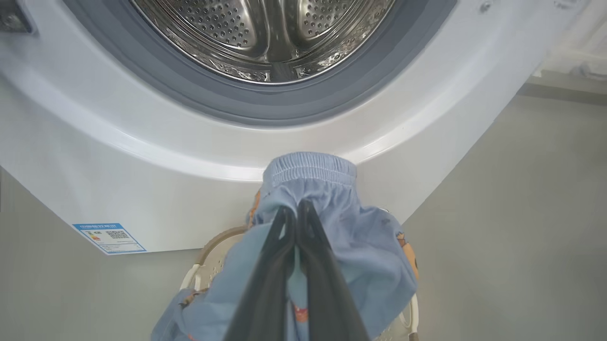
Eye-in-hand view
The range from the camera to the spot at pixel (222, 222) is 38.5 cm.
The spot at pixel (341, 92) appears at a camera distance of 26.0 cm.
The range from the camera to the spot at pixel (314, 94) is 26.6 cm.
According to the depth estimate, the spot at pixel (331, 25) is 49.5 cm from the camera.
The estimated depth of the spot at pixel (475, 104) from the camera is 27.9 cm.
